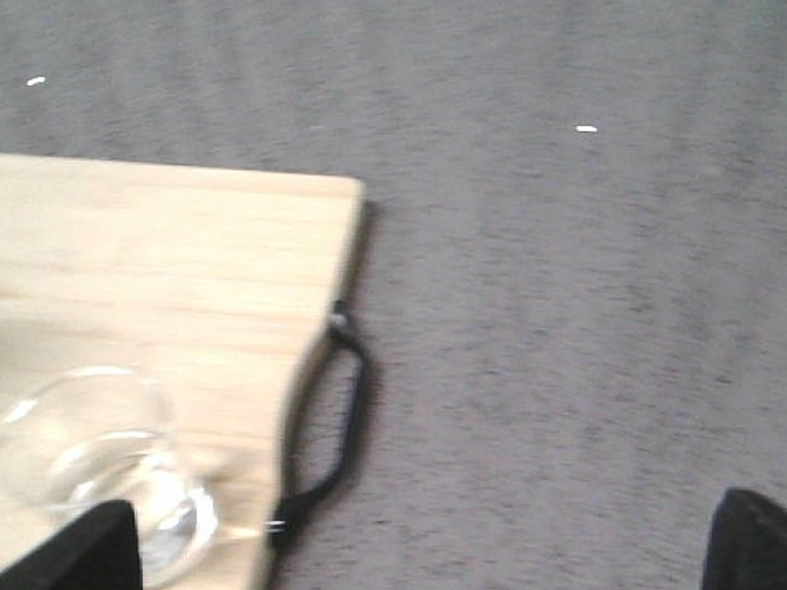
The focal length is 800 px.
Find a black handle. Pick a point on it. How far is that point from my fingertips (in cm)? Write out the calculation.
Where the fingertips would meet: pixel (438, 551), depth ≈ 11.7 cm
Black handle: pixel (294, 507), depth ≈ 28.2 cm
Ahead = object depth - fingertip depth = 28.2 - 11.7 = 16.5 cm
Right of the fingertips ≈ -5.0 cm
Down from the fingertips ≈ 2.9 cm
Total distance = √(ahead² + right² + down²) = √(16.5² + (-5.0)² + 2.9²) = 17.5 cm
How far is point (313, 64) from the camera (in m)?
0.503
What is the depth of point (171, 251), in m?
0.366
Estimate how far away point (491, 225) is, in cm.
39.9
